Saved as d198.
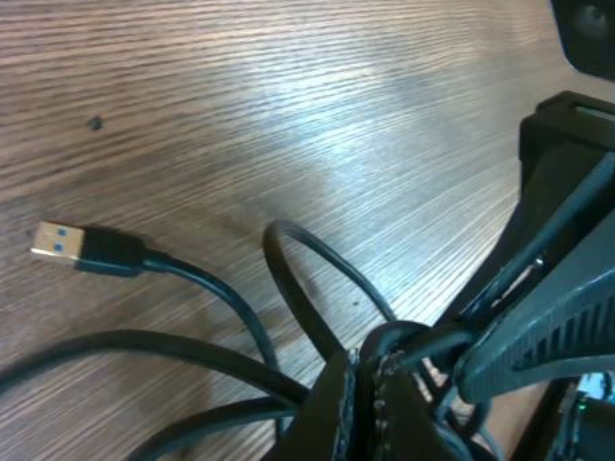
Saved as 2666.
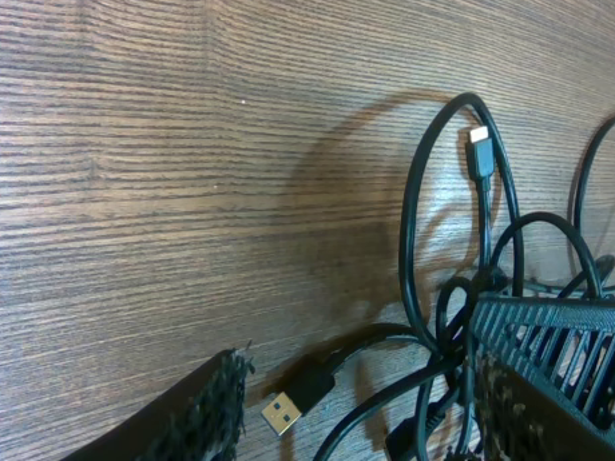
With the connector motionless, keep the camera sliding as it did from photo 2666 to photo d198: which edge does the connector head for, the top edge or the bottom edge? the top edge
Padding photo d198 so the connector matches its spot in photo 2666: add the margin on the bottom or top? top
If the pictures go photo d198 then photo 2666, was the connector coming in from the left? yes
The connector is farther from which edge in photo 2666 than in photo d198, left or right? left
